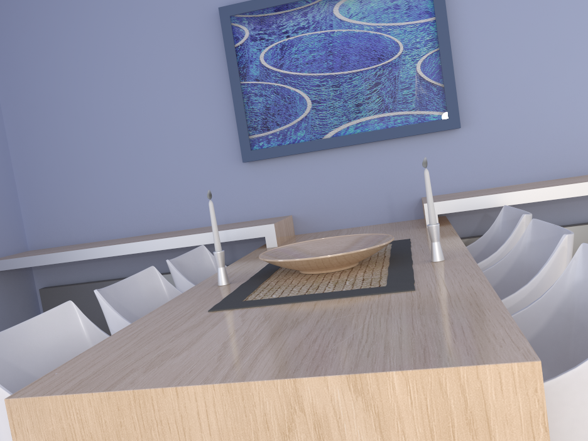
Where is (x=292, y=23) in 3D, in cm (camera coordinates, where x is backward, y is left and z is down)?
(-316, 1, -111)

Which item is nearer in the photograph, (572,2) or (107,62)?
(572,2)

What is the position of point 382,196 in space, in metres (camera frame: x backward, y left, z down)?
(-3.23, -0.51, -0.14)

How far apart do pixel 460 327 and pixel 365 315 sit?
0.85 feet

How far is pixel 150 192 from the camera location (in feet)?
11.5

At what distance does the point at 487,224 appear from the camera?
313 centimetres

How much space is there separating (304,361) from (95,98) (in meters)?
2.96

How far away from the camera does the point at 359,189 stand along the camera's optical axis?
3.25 m

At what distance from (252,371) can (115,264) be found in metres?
2.79

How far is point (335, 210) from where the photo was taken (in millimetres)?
3291

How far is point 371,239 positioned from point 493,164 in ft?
4.27

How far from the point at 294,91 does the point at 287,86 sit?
53mm

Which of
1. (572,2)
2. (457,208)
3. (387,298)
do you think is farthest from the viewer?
(572,2)

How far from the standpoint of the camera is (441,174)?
10.3ft

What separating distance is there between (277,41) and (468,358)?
8.51ft

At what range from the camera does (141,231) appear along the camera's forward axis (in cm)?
356

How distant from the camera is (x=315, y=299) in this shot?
1545 millimetres

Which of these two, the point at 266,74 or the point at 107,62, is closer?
the point at 266,74

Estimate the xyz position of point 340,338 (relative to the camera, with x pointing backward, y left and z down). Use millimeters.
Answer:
(-1165, -97, 248)

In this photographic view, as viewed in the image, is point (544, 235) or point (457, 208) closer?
point (544, 235)

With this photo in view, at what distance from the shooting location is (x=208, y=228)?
10.8ft

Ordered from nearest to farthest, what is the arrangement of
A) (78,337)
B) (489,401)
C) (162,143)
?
(489,401), (78,337), (162,143)

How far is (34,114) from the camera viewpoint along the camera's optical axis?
3618 mm
